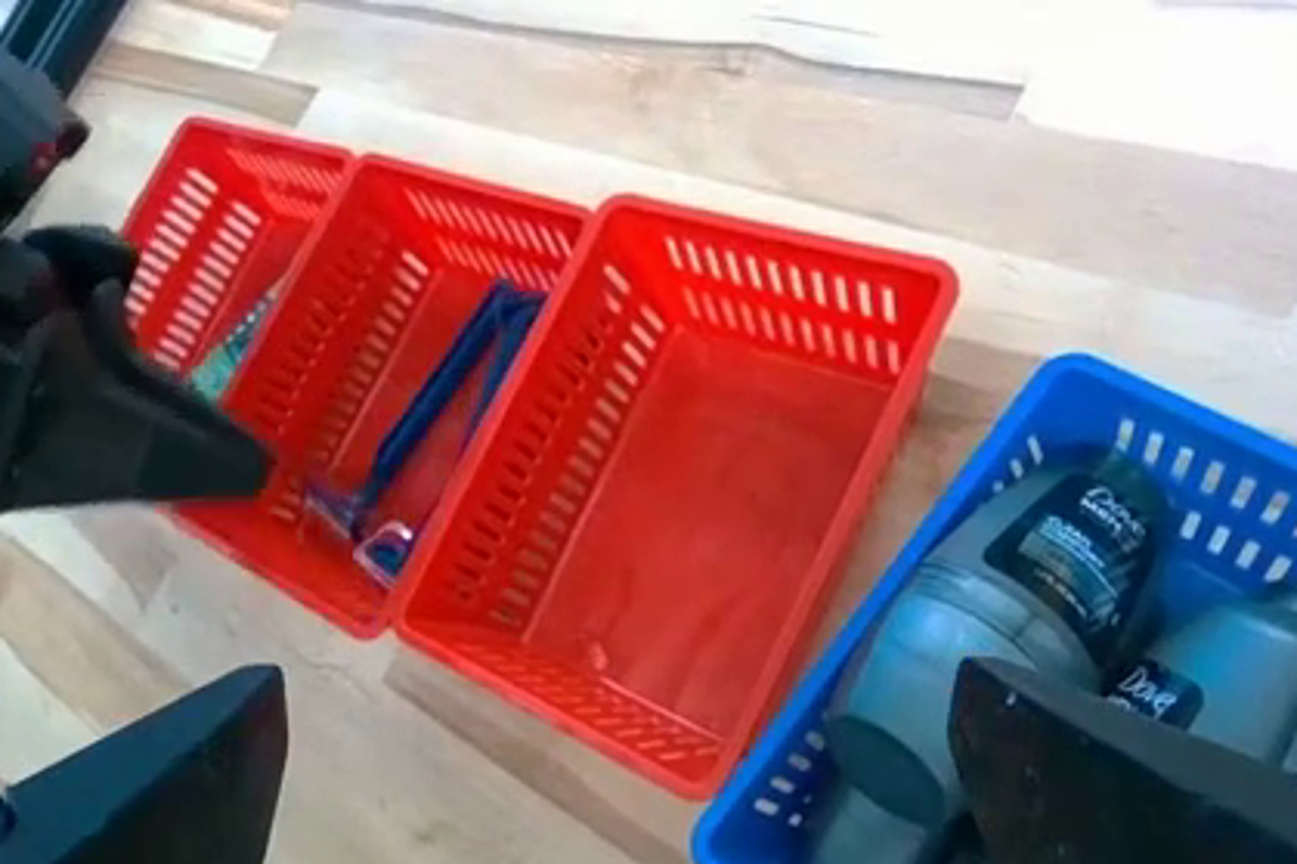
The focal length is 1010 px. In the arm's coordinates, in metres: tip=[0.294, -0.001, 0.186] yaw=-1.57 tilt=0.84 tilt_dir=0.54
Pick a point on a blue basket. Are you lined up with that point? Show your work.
Blue basket: pixel (1283, 518)
Spot straight below the gripper: (888, 801)
Gap right in the image ≈ 0.085 m
Gap up in the image ≈ 0.062 m
Image right, in the arm's axes = (cos(yaw), sin(yaw)) = (cos(-1.57), sin(-1.57)) = (0.001, -1.000)
Image up, in the arm's axes = (-sin(yaw), cos(yaw)) = (1.000, 0.001)
Move = gap right × image right + gap up × image up = 0.085 × (0.001, -1.000) + 0.062 × (1.000, 0.001) = (0.062, -0.085) m
Target = tip + move = (0.294, -0.001) + (0.062, -0.085) = (0.356, -0.086) m
Distance to move = √(0.062² + (-0.085)²) = 0.105 m
Lined up (within 0.02 m)? 0.105 ≥ 0.02, so no
